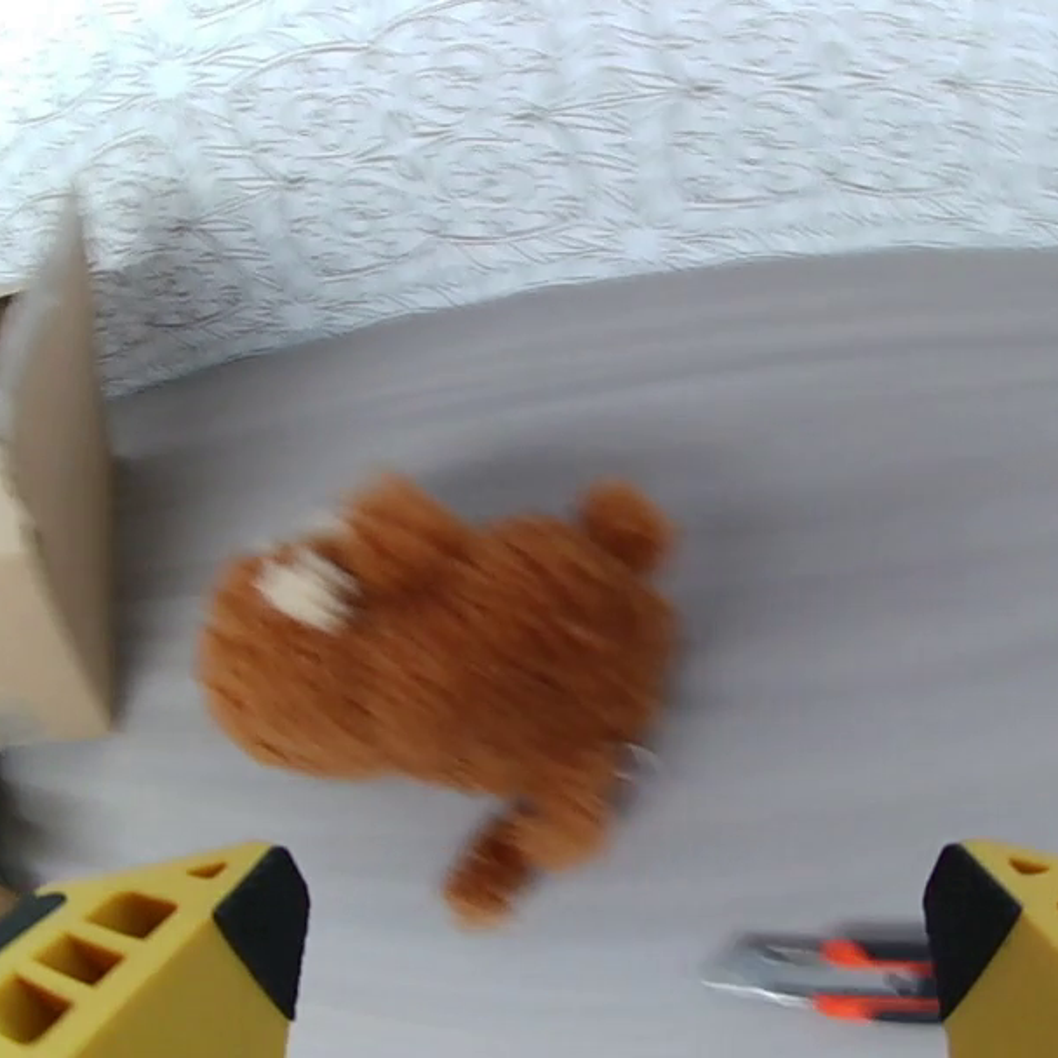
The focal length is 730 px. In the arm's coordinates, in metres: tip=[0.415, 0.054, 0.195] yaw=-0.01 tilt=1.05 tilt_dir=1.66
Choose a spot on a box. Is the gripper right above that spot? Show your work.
Box: pixel (25, 564)
Going straight down, the gripper lands at: (717, 921)
Offset right in the image ≈ -0.261 m
Offset up in the image ≈ 0.101 m
Image right, in the arm's axes = (cos(yaw), sin(yaw)) = (cos(-0.01), sin(-0.01)) = (1.000, -0.010)
Image up, in the arm's axes = (-sin(yaw), cos(yaw)) = (0.010, 1.000)
Move = offset right · image right + offset up · image up = -0.261 · (1.000, -0.010) + 0.101 · (0.010, 1.000) = (-0.260, 0.104) m
Target = tip + move = (0.415, 0.054) + (-0.260, 0.104) = (0.155, 0.158) m
Distance to move = √((-0.260)² + 0.104²) = 0.280 m
Lined up (within 0.02 m)? 0.280 ≥ 0.02, so no
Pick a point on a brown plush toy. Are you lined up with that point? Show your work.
Brown plush toy: pixel (411, 641)
Going straight down, the gripper lands at: (717, 921)
Offset right in the image ≈ -0.083 m
Offset up in the image ≈ 0.081 m
Image right, in the arm's axes = (cos(yaw), sin(yaw)) = (cos(-0.01), sin(-0.01)) = (1.000, -0.010)
Image up, in the arm's axes = (-sin(yaw), cos(yaw)) = (0.010, 1.000)
Move = offset right · image right + offset up · image up = -0.083 · (1.000, -0.010) + 0.081 · (0.010, 1.000) = (-0.082, 0.082) m
Target = tip + move = (0.415, 0.054) + (-0.082, 0.082) = (0.333, 0.136) m
Distance to move = √((-0.082)² + 0.082²) = 0.116 m
Lined up (within 0.02 m)? 0.116 ≥ 0.02, so no
